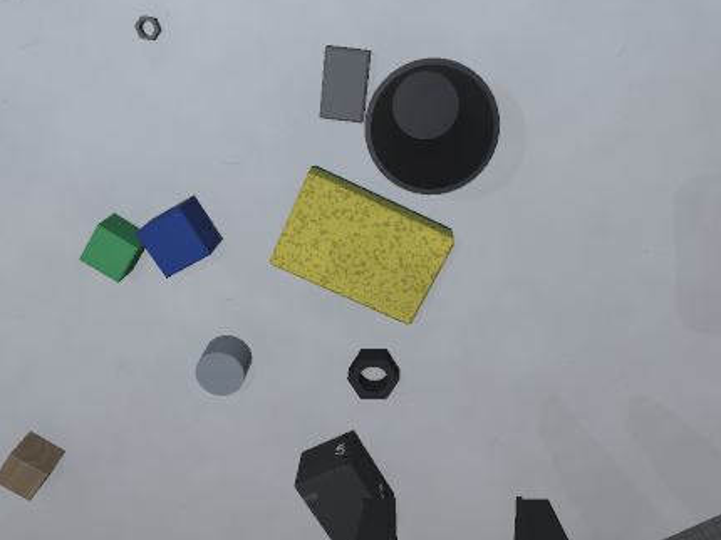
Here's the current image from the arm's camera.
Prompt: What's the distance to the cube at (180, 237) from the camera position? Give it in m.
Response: 0.428 metres

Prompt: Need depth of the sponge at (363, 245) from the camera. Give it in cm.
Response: 43.3 centimetres

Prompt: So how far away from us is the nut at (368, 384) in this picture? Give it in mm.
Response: 489 millimetres

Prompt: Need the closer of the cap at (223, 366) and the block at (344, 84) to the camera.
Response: the block

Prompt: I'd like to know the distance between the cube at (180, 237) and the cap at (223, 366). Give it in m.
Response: 0.098 metres

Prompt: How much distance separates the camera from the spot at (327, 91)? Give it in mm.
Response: 404 millimetres

